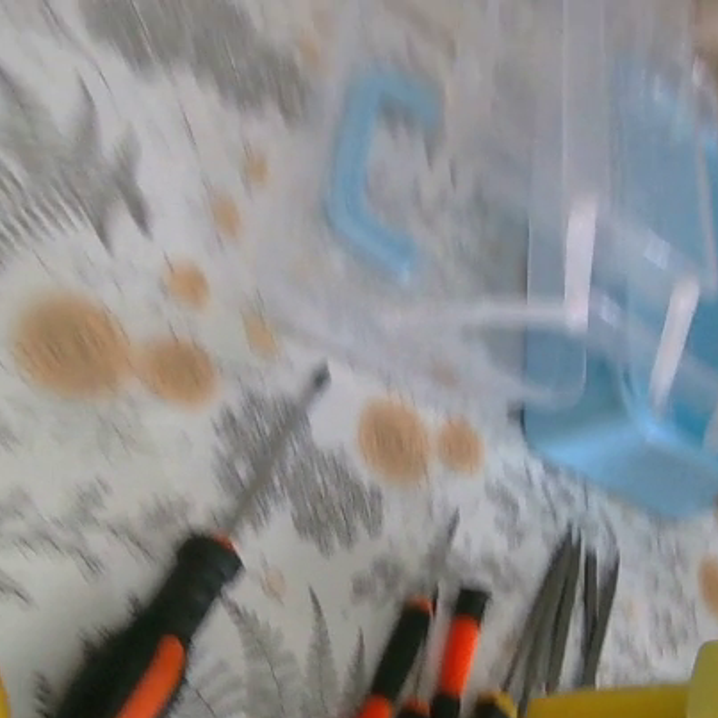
1. How far left or right should I steer the arm to line up with the screwdriver seen at 473,601 in centimetres? Round it. Just the number. Use signs: + is left.
-6
2. By how much should the gripper move forward to bring its tips level with the screwdriver seen at 473,601 in centimetres? Round it. Just the number.
17
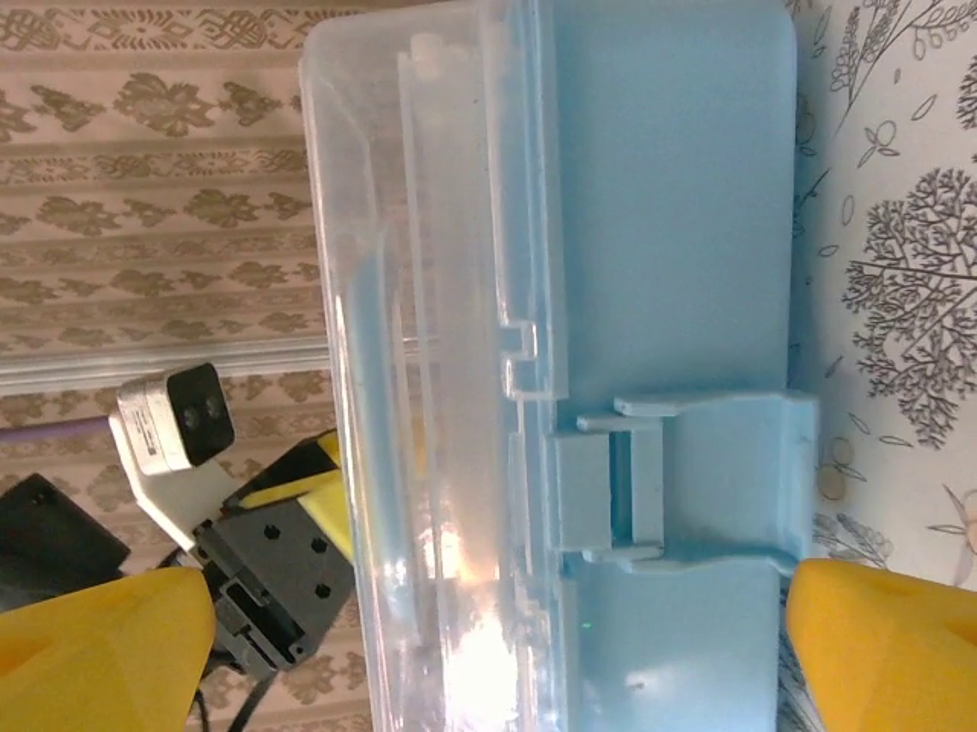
3. How far left or right should I steer the arm to line up with the lid seen at 577,443 in centimetres? Round it. Just the number. Use signs: + is left.
-2
4. By how much should the gripper move forward to bring its tips level with the lid seen at 577,443 in centimetres? Round it. Just the number.
5
